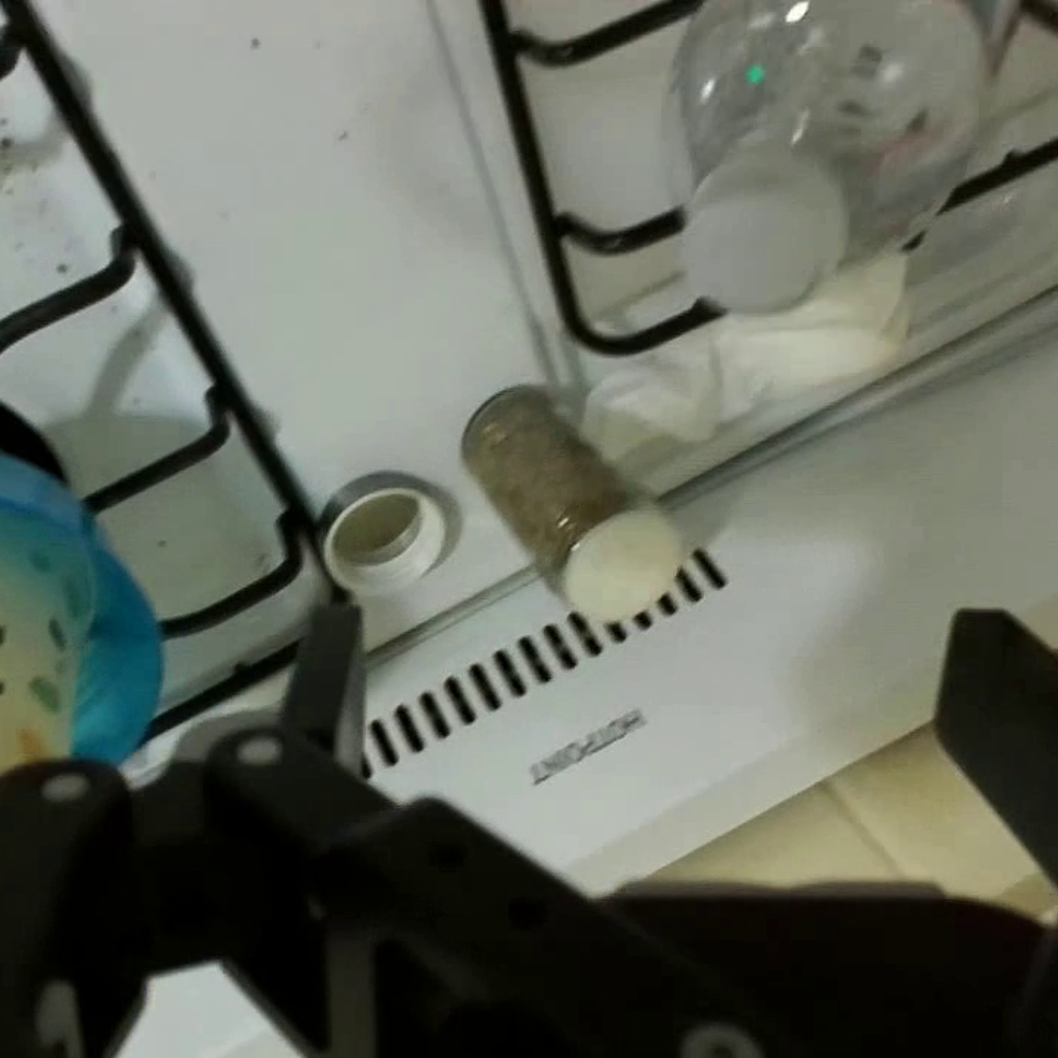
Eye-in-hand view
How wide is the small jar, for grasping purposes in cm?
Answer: 4.0
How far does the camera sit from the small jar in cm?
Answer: 34.2
